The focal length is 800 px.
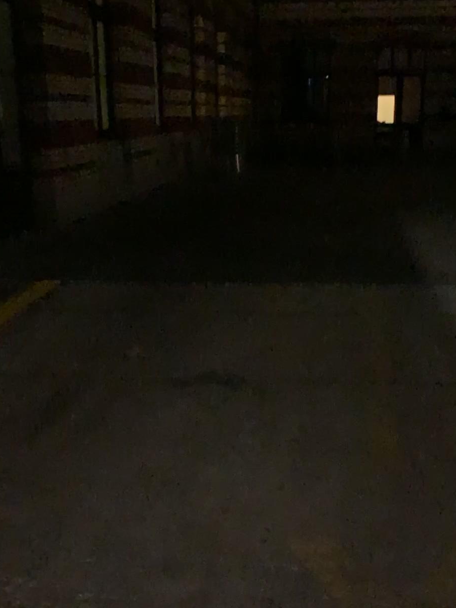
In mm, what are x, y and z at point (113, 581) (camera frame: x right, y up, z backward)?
(-352, -854, -2485)

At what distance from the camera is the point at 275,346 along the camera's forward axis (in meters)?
4.41

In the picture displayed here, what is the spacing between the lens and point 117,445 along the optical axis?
11.0ft

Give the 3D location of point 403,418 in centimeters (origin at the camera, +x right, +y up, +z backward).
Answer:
(78, -51, -351)

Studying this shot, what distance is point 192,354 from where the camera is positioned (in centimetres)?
432

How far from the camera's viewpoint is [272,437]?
3384 mm

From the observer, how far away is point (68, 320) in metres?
4.91

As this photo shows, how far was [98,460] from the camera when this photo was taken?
324 centimetres

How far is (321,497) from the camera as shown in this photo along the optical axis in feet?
9.53

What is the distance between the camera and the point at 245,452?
10.7ft

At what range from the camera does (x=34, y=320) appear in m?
4.92

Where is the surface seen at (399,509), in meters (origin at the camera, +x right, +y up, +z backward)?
(0.61, -0.73, -2.81)
